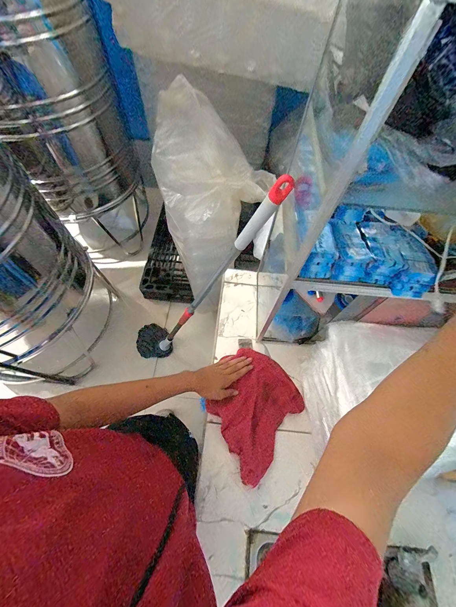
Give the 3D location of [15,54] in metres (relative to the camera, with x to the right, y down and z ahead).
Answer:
(-0.747, -0.875, 0.842)

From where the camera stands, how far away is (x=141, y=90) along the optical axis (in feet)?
3.634

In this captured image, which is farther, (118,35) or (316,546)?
(118,35)

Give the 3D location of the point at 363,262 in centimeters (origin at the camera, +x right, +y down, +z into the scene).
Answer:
(20.8, -6.3, 36.7)

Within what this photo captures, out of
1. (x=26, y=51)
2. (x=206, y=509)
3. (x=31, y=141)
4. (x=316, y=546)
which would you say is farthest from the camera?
(x=31, y=141)

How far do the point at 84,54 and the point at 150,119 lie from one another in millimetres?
357

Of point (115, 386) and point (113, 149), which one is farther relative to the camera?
point (113, 149)

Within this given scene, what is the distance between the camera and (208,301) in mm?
1486

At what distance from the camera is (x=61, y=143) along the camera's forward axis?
1.079 m

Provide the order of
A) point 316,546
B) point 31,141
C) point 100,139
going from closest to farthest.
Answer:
point 316,546 → point 31,141 → point 100,139

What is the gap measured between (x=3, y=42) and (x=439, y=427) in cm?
149.1

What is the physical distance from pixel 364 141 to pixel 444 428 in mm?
286

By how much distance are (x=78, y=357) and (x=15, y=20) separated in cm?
130.5

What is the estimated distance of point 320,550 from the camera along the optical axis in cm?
17.0

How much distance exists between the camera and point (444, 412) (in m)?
0.249

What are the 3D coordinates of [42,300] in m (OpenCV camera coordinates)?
(-0.709, -0.011, 0.918)

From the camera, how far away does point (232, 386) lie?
23.82 inches

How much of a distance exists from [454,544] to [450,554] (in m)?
0.020

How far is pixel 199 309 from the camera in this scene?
1.504m

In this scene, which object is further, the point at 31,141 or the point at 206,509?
the point at 31,141

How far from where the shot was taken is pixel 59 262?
97.9 centimetres

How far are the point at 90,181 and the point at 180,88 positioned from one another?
0.686 meters

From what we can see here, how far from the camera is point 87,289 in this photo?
112.2 centimetres
